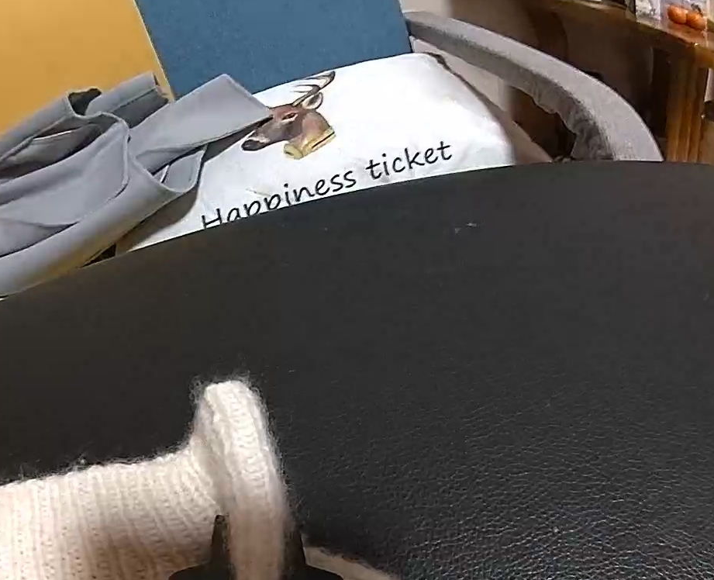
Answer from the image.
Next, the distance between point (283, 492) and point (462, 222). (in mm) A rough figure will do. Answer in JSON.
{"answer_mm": 143}
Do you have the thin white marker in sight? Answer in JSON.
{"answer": false}
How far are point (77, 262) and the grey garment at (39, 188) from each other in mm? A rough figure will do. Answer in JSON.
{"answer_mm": 176}
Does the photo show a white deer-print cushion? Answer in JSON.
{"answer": true}
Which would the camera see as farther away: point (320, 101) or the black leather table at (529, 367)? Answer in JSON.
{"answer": "point (320, 101)"}
